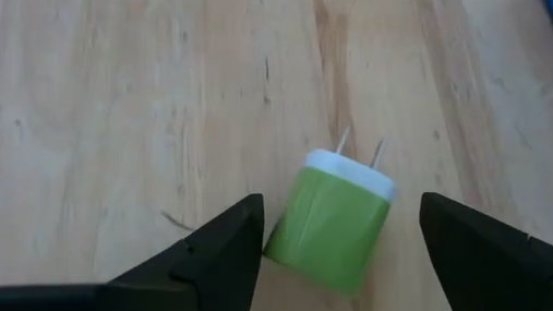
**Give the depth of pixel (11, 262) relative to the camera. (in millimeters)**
118 millimeters, roughly.

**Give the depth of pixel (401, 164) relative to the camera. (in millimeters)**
130 millimeters, roughly.

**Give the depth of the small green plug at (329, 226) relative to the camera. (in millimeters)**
93 millimeters, roughly.

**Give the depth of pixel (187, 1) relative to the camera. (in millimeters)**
149 millimeters, roughly.

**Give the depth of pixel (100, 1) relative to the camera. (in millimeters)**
148 millimeters, roughly.

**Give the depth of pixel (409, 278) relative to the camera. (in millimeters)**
118 millimeters, roughly.

